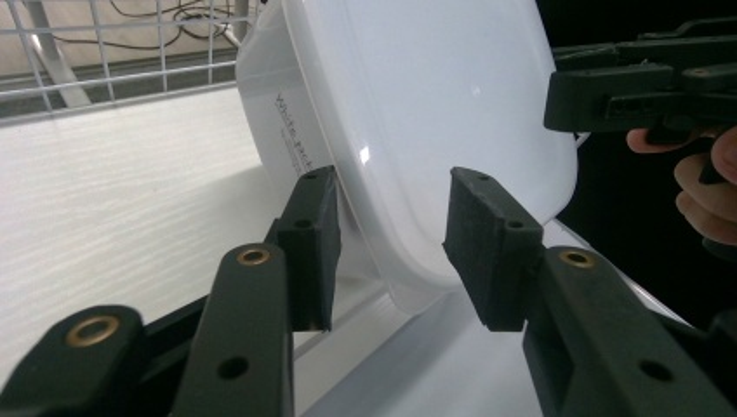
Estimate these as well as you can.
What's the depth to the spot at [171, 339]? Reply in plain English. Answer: Estimated at 2.7 inches.
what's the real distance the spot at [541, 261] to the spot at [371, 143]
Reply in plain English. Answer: It's about 2.8 inches.
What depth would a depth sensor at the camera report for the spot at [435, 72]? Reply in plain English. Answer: Somewhere near 6.8 inches.
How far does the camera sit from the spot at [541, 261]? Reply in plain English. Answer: The spot at [541, 261] sits about 3.0 inches away.
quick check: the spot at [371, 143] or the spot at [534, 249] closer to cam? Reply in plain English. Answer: The spot at [534, 249], by the look of it.
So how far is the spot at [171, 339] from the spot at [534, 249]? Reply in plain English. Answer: Looks like 2.9 inches.
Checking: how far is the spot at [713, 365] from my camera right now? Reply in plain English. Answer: 2.5 inches.
